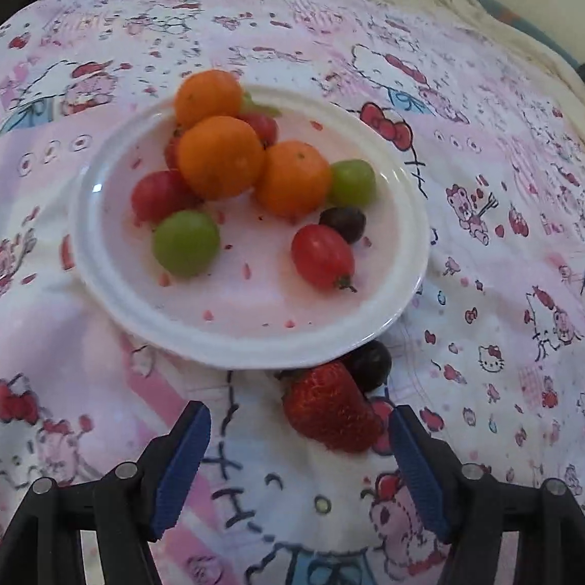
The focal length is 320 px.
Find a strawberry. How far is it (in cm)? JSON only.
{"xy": [326, 406], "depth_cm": 12.0}
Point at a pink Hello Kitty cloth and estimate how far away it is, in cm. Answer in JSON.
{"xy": [300, 551], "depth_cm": 10.4}
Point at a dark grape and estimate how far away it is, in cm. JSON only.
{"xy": [348, 222], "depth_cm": 16.1}
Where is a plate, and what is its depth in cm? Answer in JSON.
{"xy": [246, 314], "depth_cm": 14.7}
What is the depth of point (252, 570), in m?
0.094
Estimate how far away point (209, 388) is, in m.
0.134
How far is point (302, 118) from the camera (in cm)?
18.8
